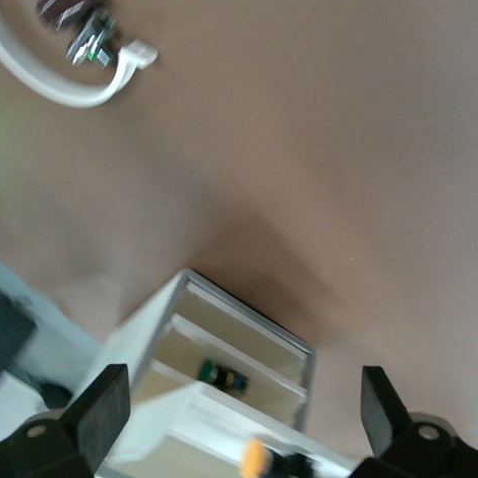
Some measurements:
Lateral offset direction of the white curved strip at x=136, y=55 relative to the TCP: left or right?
Left
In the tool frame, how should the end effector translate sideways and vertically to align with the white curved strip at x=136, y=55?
114mm left / 214mm up
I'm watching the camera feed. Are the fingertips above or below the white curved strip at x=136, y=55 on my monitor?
Below
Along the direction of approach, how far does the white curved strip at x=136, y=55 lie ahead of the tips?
About 220mm
